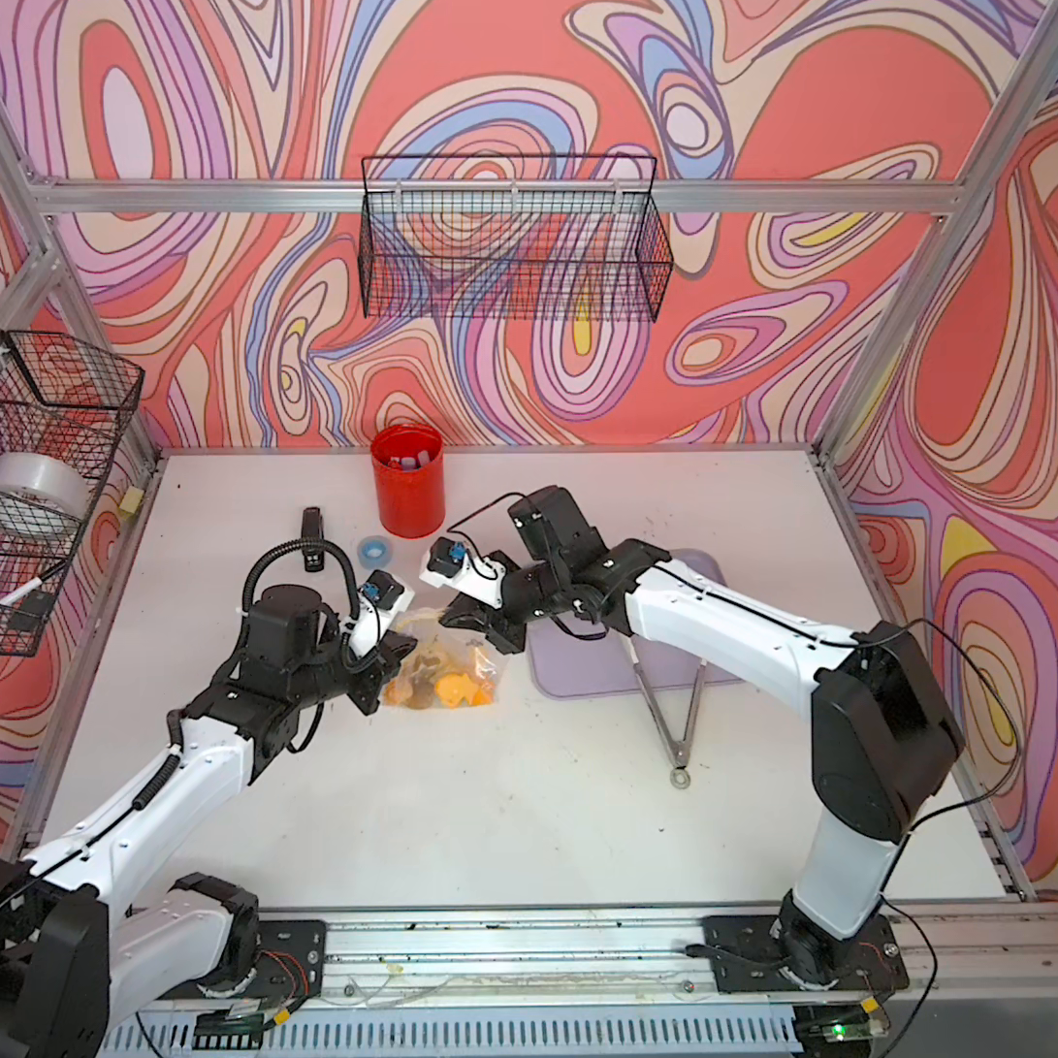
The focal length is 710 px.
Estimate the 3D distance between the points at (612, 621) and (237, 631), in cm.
34.7
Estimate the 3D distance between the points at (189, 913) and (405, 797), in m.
0.34
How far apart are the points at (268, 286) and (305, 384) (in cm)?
17.8
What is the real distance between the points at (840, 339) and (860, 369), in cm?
7.3
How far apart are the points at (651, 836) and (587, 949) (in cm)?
14.6
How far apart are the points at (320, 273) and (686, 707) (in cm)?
78.2
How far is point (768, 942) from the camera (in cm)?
75.1
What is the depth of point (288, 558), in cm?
62.3
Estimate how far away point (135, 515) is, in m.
1.17
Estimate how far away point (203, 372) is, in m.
1.14
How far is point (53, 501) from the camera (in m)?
0.73
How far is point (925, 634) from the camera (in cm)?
102.2
